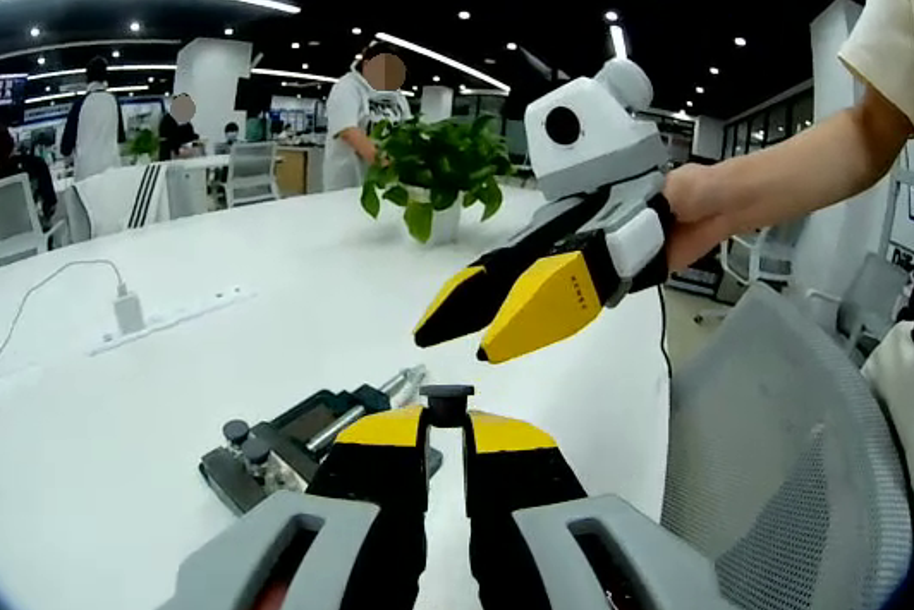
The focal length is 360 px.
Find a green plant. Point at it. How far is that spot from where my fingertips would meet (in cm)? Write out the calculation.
Where the fingertips would meet: pixel (449, 426), depth ≈ 11.6 cm
Green plant: pixel (450, 157), depth ≈ 71.7 cm
Ahead = object depth − fingertip depth = 71.7 − 11.6 = 60.1 cm
Right of the fingertips ≈ 1.9 cm
Down from the fingertips ≈ -25.8 cm
Total distance = √(ahead² + right² + down²) = √(60.1² + 1.9² + (-25.8)²) = 65.4 cm
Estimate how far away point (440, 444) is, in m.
0.276
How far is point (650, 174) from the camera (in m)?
0.164
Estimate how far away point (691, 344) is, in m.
1.640
